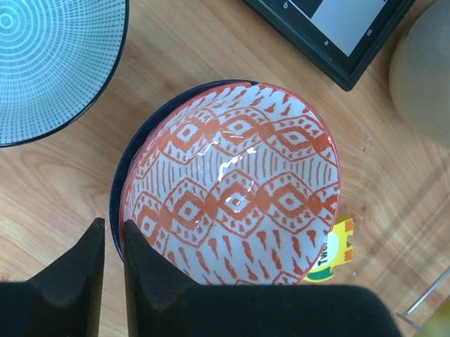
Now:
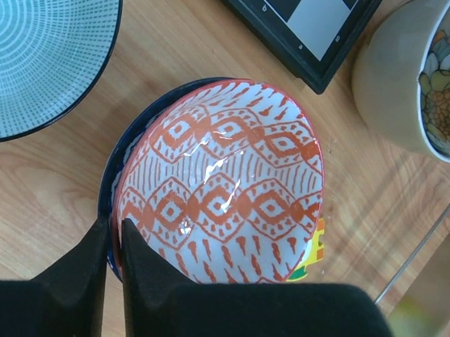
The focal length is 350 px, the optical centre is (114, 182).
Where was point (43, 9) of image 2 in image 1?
[61, 18]
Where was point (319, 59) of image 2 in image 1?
[347, 55]
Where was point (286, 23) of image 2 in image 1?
[310, 18]
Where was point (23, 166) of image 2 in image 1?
[46, 164]
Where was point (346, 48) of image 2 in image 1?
[379, 41]
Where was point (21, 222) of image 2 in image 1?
[45, 215]
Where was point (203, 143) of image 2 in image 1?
[214, 143]
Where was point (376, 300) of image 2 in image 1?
[414, 304]
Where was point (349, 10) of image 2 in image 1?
[383, 2]
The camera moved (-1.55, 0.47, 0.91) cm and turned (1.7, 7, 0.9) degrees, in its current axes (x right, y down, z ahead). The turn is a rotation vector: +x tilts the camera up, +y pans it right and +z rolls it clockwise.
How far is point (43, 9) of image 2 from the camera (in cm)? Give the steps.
In image 1: (61, 18)
Lens distortion: small
With the camera's turn undone = (61, 18) rotated by (-1.7, -7, -0.9) degrees = (15, 28)
Disparity in x = 15 − 43 = -28 px
Pixels from centre = 15 − 114 = -99 px
Depth = (focal length × move right − pixels from centre × move ahead) / disparity = (350 × (-1.55) − (-99) × 0.91) / (-28) = (-542.5 − (-90.09)) / (-28) = -452.41 / (-28) = 16.2 cm
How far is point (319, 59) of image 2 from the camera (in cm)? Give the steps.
In image 1: (347, 55)
Lens distortion: small
With the camera's turn undone = (347, 55) rotated by (-1.7, -7, -0.9) degrees = (286, 72)
Disparity in x = 286 − 319 = -33 px
Pixels from centre = 286 − 114 = 172 px
Depth = (focal length × move right − pixels from centre × move ahead) / disparity = (350 × (-1.55) − 172 × 0.91) / (-33) = (-542.5 − 156.52) / (-33) = -699.02 / (-33) = 21.2 cm
